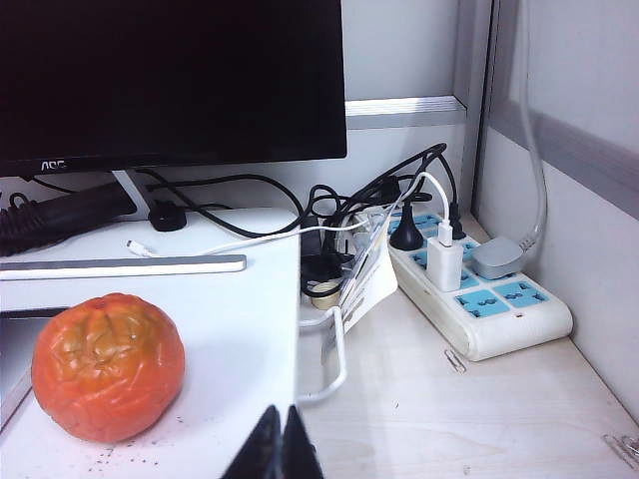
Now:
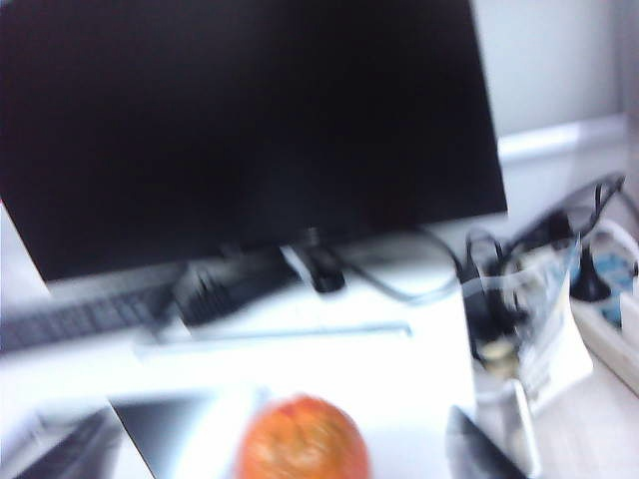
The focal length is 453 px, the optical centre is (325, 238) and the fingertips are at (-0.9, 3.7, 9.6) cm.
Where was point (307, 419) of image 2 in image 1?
[118, 311]
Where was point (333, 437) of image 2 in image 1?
[146, 327]
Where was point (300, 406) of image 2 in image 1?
[112, 299]
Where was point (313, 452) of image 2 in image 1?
[121, 341]
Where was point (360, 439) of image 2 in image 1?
[177, 336]
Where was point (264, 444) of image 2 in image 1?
[67, 334]
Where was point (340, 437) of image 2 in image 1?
[154, 328]
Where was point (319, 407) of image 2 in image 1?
[134, 301]
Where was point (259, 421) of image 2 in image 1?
[63, 314]
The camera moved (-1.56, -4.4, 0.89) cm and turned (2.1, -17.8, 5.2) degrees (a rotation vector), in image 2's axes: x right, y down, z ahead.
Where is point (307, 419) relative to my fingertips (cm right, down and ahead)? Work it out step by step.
Match in image 1: (118, 311)
Lens distortion: small
Without the rotation = (118, 311) rotated by (-2.1, 17.8, -5.2) degrees = (278, 332)
Parallax in y = 332 − 419 = -87 px
Pixels from centre = 332 − 238 = 94 px
Depth = (focal length × move down − pixels from centre × move ahead) / parallax = (453 × (-4.4) − 94 × 0.89) / (-87) = (-1993.2 − 83.66) / (-87) = -2076.86 / (-87) = 23.9 cm
Right of the camera = (x − centre x) × depth / focal length = (307 − 325) × 23.9 / 453 = -0.9 cm
Down from the camera = (y − centre y) × depth / focal length = (419 − 238) × 23.9 / 453 = 9.5 cm
Offset = (right, down, depth) − fingertips = (-0.9, 9.5, 23.9) − (-0.9, 3.7, 9.6) = (0.0, 5.8, 14.3) cm
Between the fingers? no
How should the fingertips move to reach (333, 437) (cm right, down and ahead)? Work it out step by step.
Match in image 1: (146, 327)
Lens distortion: small
Without the rotation = (146, 327) rotated by (-2.1, 17.8, -5.2) degrees = (303, 347)
Parallax in y = 347 − 437 = -90 px
Pixels from centre = 347 − 238 = 109 px
Depth = (focal length × move down − pixels from centre × move ahead) / parallax = (453 × (-4.4) − 109 × 0.89) / (-90) = (-1993.2 − 97.01) / (-90) = -2090.21 / (-90) = 23.2 cm
Right of the camera = (x − centre x) × depth / focal length = (333 − 325) × 23.2 / 453 = 0.4 cm
Down from the camera = (y − centre y) × depth / focal length = (437 − 238) × 23.2 / 453 = 10.2 cm
Offset = (right, down, depth) − fingertips = (0.4, 10.2, 23.2) − (-0.9, 3.7, 9.6) = (1.3, 6.5, 13.6) cm
Between the fingers? no
